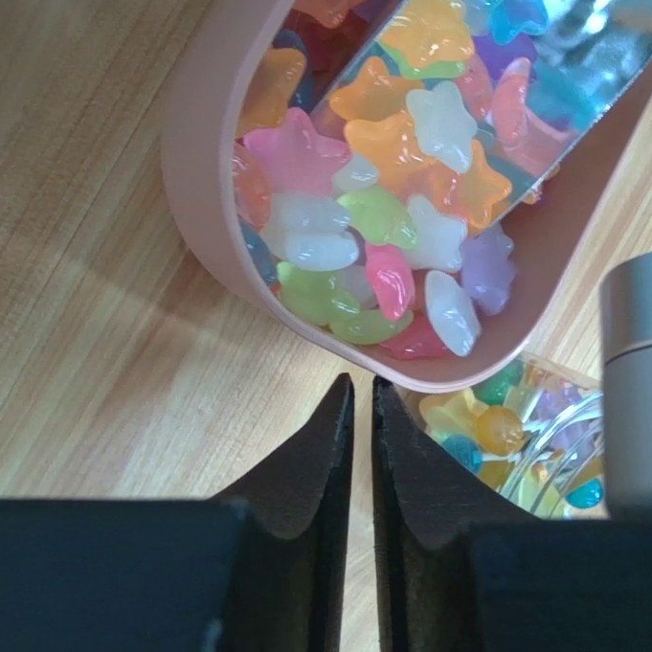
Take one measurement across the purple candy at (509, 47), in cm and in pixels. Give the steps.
True size: about 1.2 cm
Edge pixels: (484, 61), (529, 36)
Apparent size = sqrt((529 - 484)^2 + (61 - 36)^2) = 51 px
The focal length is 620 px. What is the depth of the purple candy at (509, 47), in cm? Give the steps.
Depth = focal length * true size / apparent size = 620 * 1.2 / 51 = 14.6 cm
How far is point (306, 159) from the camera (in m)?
0.129
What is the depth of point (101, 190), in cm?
13.4
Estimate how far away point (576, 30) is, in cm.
14.4
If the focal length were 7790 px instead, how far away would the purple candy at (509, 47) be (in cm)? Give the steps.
Depth = focal length * true size / apparent size = 7790 * 1.2 / 51 = 183.3 cm
